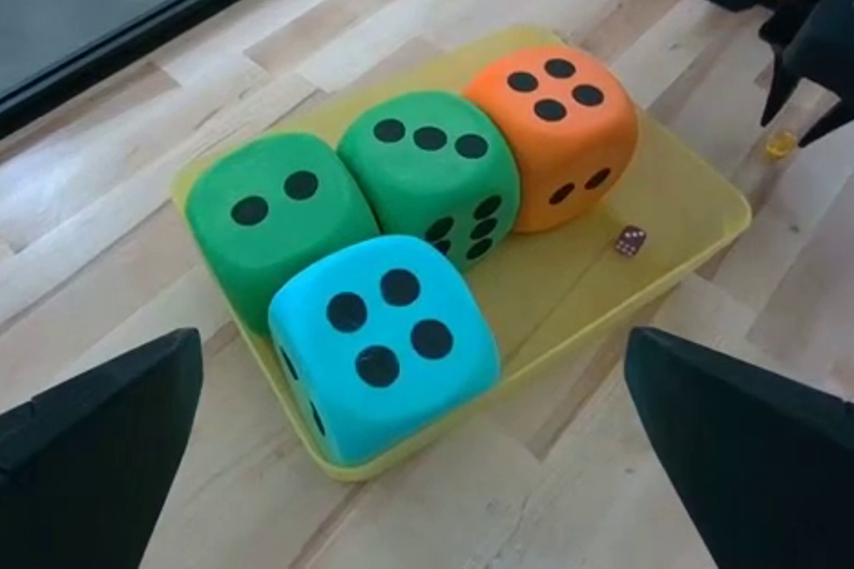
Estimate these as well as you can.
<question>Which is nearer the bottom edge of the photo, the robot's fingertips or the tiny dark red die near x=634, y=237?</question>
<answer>the robot's fingertips</answer>
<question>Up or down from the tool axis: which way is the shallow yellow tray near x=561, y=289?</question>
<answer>down</answer>
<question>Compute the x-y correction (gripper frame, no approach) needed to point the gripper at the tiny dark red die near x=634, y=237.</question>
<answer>right 6.0 inches, down 2.4 inches</answer>
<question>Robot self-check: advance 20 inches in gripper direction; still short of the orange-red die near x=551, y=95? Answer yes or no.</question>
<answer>no</answer>
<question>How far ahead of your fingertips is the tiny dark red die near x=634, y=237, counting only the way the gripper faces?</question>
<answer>9.4 inches</answer>
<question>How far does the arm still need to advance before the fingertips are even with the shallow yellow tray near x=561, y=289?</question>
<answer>8.7 inches</answer>
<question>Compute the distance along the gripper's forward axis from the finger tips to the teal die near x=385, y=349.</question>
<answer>4.3 inches</answer>
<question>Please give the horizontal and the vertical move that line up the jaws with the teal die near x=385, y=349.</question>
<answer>left 0.1 inches, down 2.5 inches</answer>
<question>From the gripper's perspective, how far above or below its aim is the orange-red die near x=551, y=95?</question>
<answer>up 0.9 inches</answer>
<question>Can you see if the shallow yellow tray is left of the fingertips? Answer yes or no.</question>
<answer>no</answer>
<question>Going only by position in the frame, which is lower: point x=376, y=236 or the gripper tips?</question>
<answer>the gripper tips</answer>
